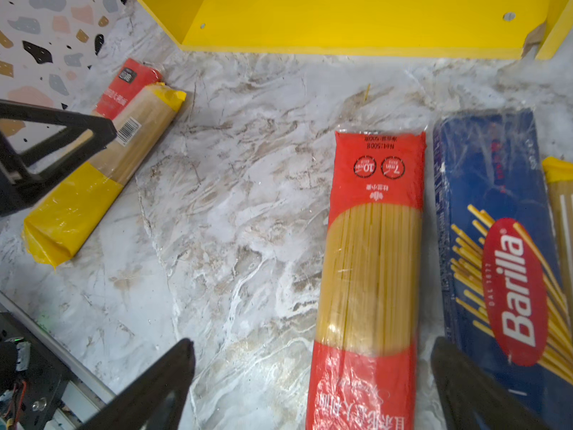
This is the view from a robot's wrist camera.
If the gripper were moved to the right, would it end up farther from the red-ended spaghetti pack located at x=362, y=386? Nope
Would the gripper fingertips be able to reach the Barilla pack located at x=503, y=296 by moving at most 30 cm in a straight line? Yep
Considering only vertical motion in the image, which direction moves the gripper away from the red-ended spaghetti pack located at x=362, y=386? Up
